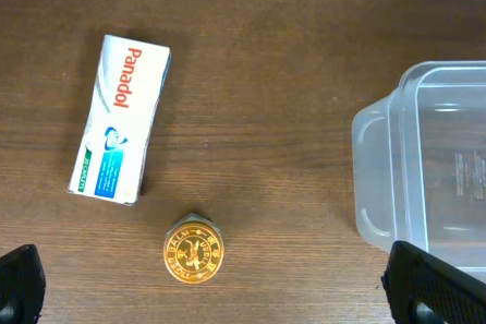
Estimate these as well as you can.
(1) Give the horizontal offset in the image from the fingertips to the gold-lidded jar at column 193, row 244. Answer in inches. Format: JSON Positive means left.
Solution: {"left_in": 0.6}
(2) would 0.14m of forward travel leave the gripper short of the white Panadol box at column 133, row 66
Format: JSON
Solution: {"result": true}
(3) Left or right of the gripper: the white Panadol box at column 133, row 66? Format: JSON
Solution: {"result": "left"}
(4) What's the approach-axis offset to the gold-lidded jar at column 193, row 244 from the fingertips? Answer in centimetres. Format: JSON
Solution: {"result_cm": 10.6}
